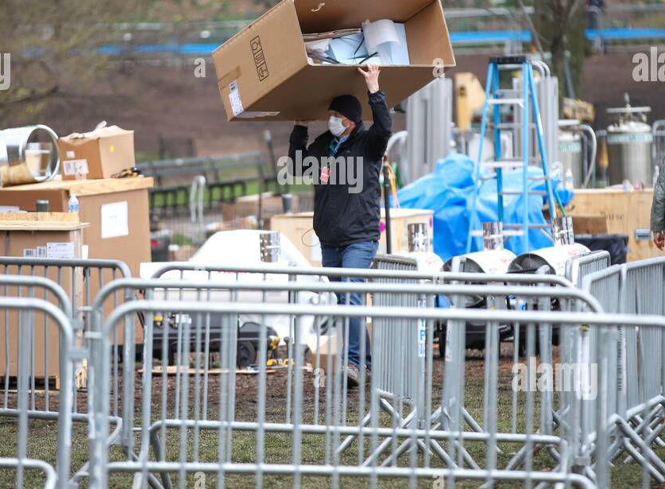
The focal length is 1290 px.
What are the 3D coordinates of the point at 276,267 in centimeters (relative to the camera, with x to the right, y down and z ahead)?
(-30, 12, 695)

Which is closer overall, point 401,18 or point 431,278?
point 431,278

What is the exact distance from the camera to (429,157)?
17519 millimetres

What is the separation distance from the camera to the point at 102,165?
1129 centimetres

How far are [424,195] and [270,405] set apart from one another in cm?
564

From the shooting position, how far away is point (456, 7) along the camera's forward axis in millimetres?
38203

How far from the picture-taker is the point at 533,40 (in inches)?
906

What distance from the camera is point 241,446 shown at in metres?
7.90

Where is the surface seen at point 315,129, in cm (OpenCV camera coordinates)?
(-33, -220, 2460)

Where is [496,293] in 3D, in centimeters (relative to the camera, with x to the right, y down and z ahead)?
(76, 23, 603)

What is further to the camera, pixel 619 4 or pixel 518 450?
pixel 619 4

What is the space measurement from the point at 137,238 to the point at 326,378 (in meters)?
5.50

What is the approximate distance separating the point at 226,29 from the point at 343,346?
34.7 meters

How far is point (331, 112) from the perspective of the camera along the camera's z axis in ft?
29.9

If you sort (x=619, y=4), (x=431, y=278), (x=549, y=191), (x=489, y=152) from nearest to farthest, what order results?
1. (x=431, y=278)
2. (x=549, y=191)
3. (x=489, y=152)
4. (x=619, y=4)

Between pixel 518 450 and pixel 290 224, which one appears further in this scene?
pixel 290 224

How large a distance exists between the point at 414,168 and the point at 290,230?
16.5 ft

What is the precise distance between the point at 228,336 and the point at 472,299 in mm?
4876

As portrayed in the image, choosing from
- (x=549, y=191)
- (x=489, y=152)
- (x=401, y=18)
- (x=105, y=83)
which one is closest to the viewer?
(x=401, y=18)

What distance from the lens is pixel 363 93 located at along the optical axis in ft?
30.1

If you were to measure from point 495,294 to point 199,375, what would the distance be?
5.37 ft

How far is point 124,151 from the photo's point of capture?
11.5 metres

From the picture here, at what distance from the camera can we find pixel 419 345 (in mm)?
6666
